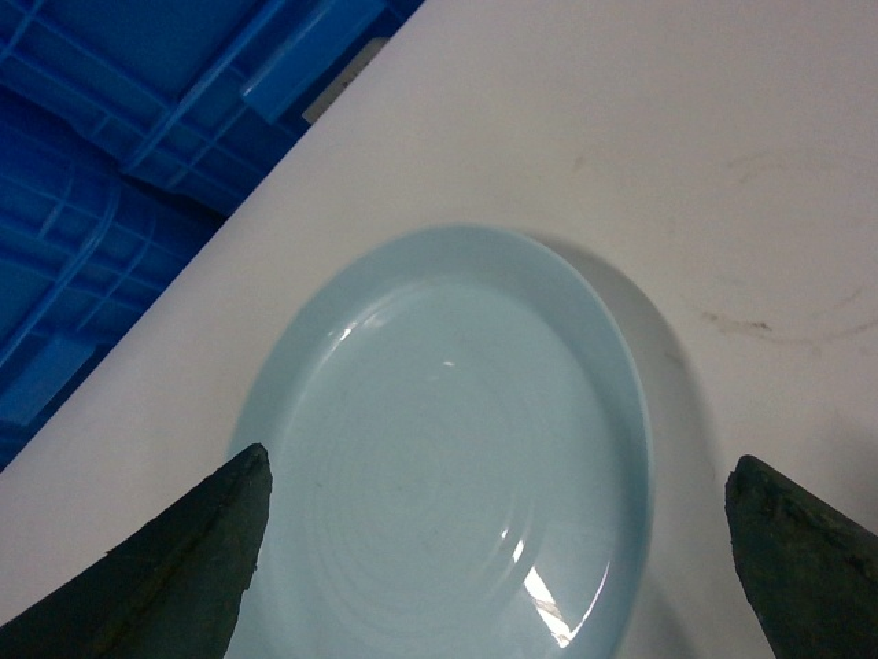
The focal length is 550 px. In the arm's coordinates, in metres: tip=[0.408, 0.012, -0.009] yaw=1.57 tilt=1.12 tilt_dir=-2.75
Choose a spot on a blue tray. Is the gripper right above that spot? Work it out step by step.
Blue tray: at (439, 467)
Spot straight below the gripper: (627, 512)
Error right in the picture ~ -0.065 m
Error up in the picture ~ 0.020 m
Picture right, in the arm's axes = (cos(yaw), sin(yaw)) = (cos(1.57), sin(1.57)) = (0.001, 1.000)
Picture up, in the arm's axes = (-sin(yaw), cos(yaw)) = (-1.000, 0.001)
Move = error right * picture right + error up * picture up = -0.065 * (0.001, 1.000) + 0.020 * (-1.000, 0.001) = (-0.020, -0.065) m
New position = tip + move = (0.408, 0.012) + (-0.020, -0.065) = (0.388, -0.053) m
Distance to move = sqrt((-0.020)**2 + (-0.065)**2) = 0.068 m
Lined up (within 0.02 m)? 0.068 >= 0.02, so no
